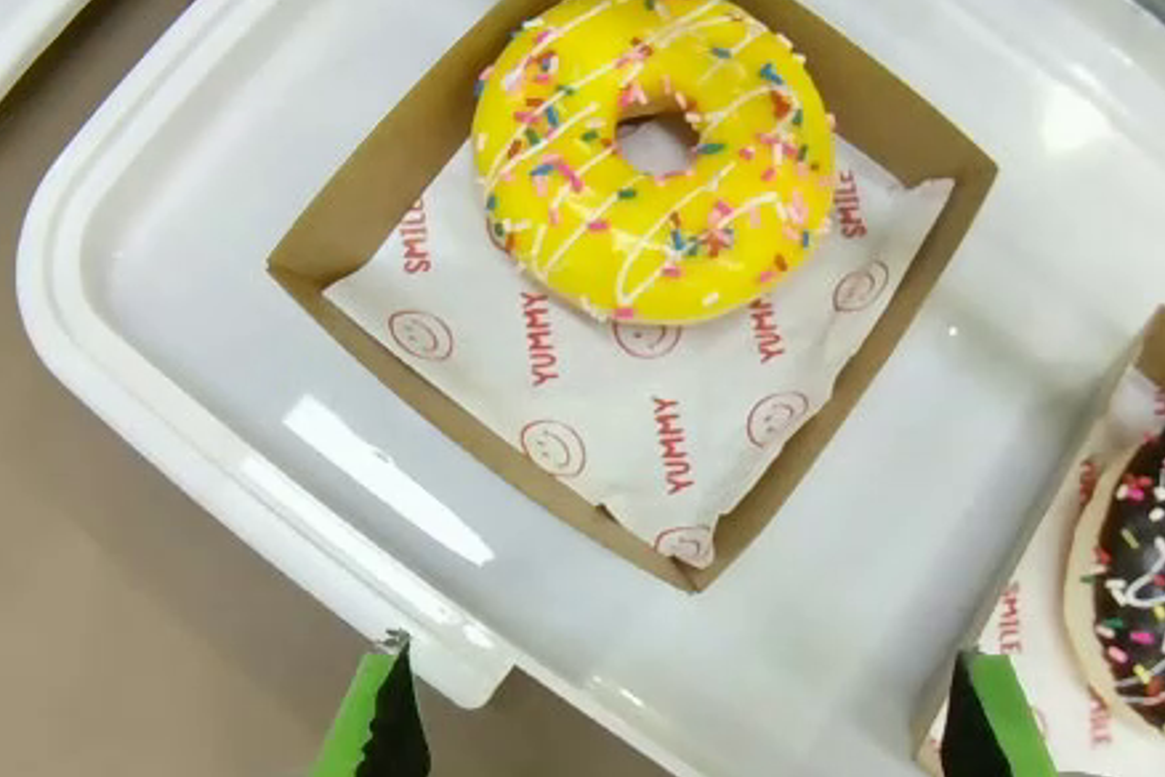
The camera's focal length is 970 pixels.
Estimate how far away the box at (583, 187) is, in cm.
24.3
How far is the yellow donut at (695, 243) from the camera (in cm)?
24.7
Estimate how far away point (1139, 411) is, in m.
0.255
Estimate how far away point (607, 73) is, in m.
0.232
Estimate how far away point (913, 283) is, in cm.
24.0
